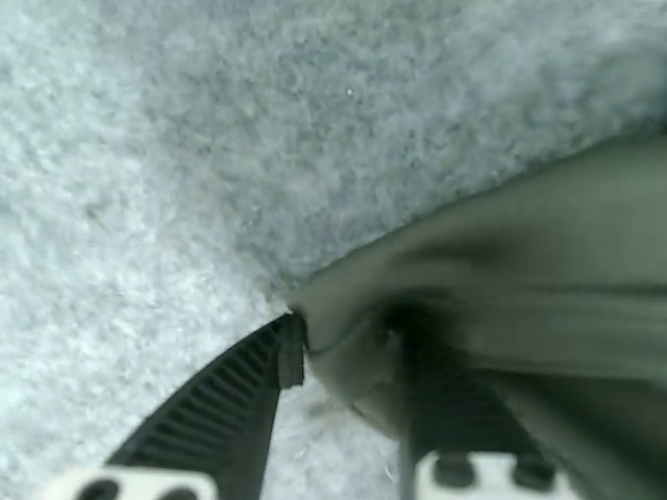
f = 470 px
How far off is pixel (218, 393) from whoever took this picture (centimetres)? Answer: The depth is 9.9 cm.
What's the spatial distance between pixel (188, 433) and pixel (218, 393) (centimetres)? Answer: They're about 1.2 cm apart.
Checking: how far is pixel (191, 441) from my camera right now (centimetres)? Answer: It's roughly 8.7 cm from the lens.
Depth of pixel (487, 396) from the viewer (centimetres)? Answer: 9.6 cm from the camera.
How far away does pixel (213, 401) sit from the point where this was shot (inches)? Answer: Roughly 3.8 in from the viewpoint.
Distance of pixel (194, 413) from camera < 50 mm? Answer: No
